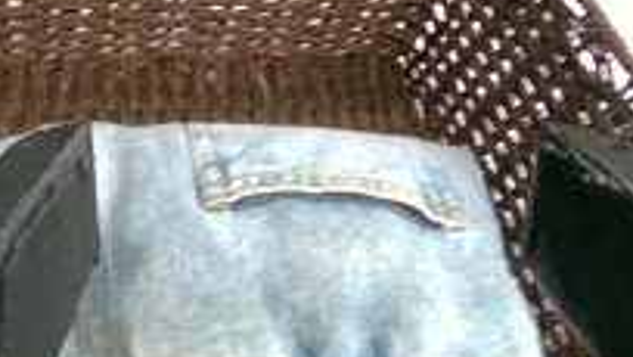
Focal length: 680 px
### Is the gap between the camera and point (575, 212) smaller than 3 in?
no

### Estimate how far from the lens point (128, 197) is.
approximately 203 mm

